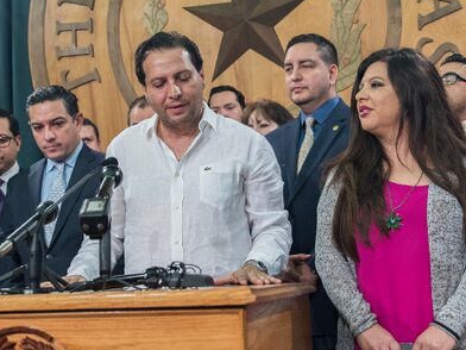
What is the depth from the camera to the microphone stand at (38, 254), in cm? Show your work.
Edge pixels: (31, 217), (39, 291)
True size parallel to the image plane ~ 12.6 cm
Size in pixels = sqrt((39 - 31)**2 + (291 - 217)**2) = 74 px
Focal length ~ 880 px
Distance = focal length * true size / size in pixels = 880 * 12.6 / 74 = 149.8 cm
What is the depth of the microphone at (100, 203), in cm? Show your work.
Edge pixels: (111, 157), (91, 239)
True size parallel to the image plane ~ 14.1 cm
Size in pixels = sqrt((111 - 91)**2 + (239 - 157)**2) = 84 px
Distance = focal length * true size / size in pixels = 880 * 14.1 / 84 = 147.7 cm
